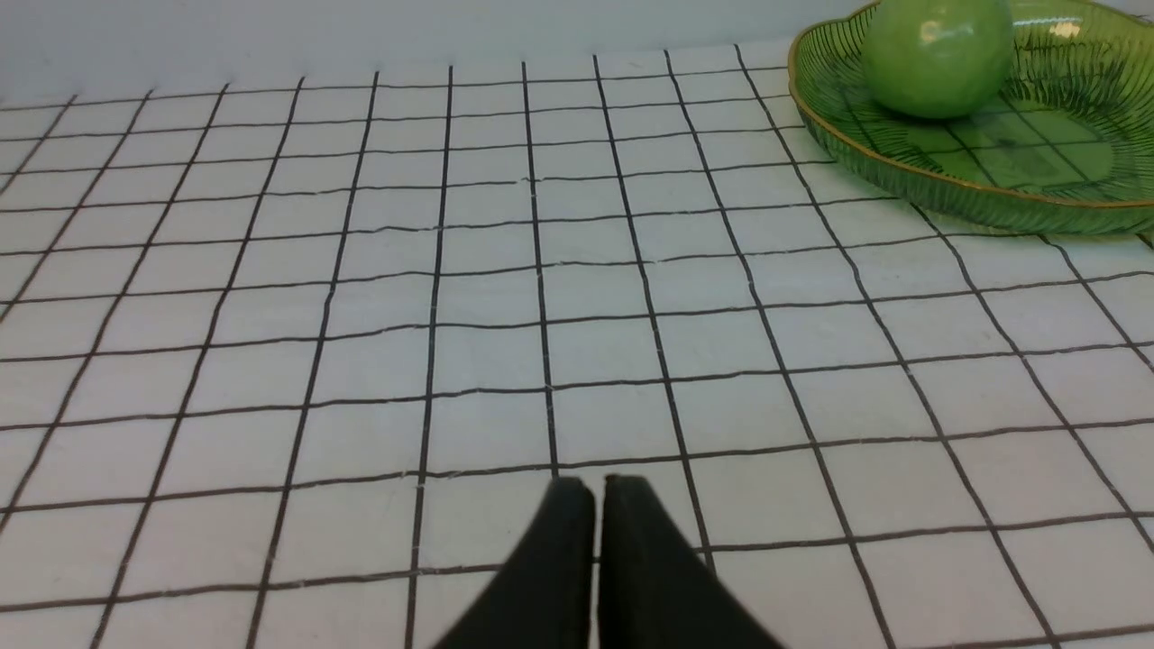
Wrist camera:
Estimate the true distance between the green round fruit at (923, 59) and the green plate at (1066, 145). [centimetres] 8.9 cm
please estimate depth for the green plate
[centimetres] 43.2 cm
